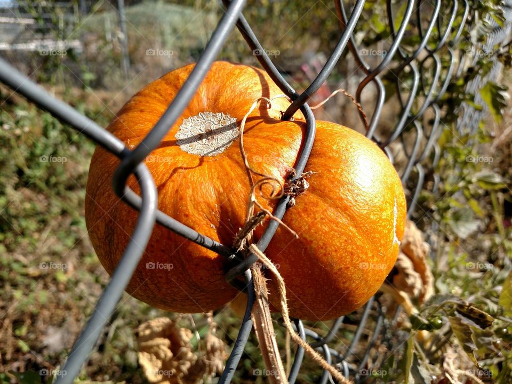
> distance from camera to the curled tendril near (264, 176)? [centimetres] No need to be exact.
The camera is 18 cm from the curled tendril near (264, 176).
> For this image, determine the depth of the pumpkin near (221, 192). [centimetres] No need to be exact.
Maybe 19 cm.
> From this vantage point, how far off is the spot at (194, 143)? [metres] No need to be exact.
Roughly 0.20 m from the viewpoint.
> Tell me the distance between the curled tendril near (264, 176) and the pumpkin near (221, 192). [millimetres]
Roughly 21 mm.
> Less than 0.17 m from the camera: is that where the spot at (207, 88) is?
No
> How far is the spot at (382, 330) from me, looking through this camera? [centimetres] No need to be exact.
About 28 cm from the camera.
